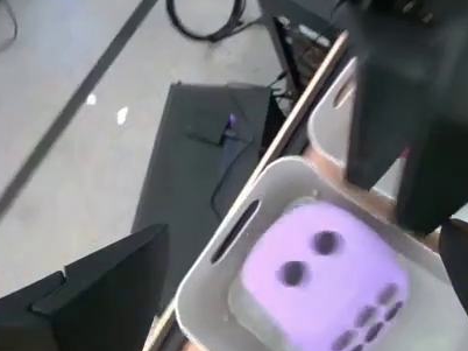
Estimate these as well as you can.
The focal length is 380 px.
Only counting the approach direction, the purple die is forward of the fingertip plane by 0.091 m.
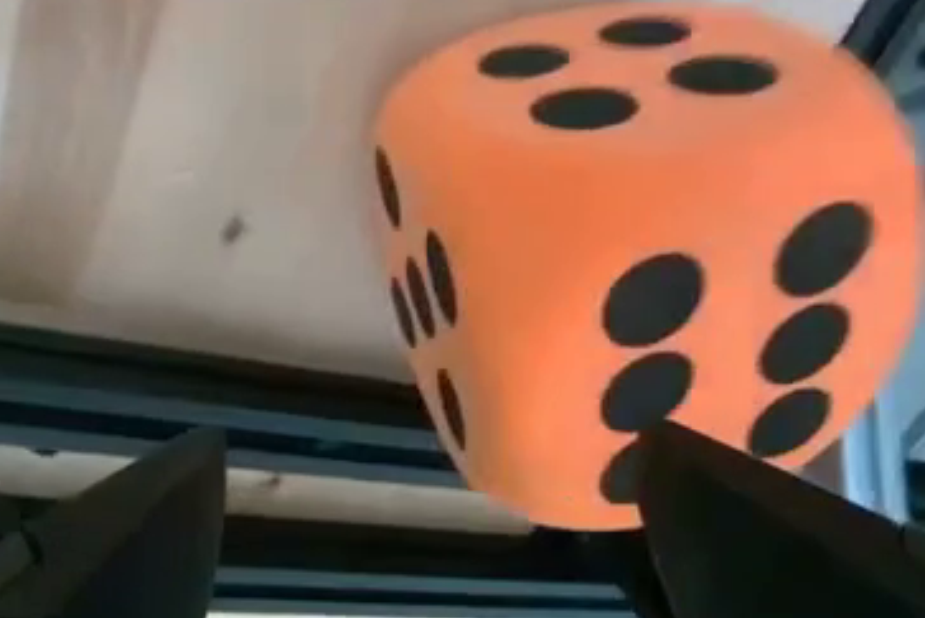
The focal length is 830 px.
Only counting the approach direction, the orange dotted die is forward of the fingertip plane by 0.021 m.
